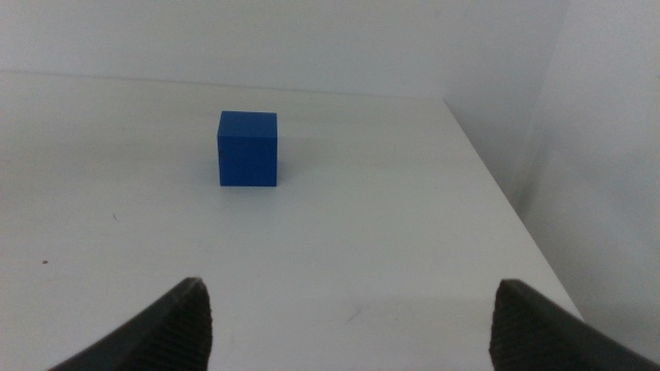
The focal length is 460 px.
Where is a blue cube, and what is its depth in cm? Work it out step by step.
Position in the image: (249, 128)
Edge pixels: (247, 112), (247, 186)
Size in the image = 186 - 112 = 74 px
Actual size: about 7.4 cm
Depth = focal length * actual size / size in the image = 460 * 7.4 / 74 = 46.0 cm
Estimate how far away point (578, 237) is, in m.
0.56
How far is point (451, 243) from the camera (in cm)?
38.2
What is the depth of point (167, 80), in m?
0.64
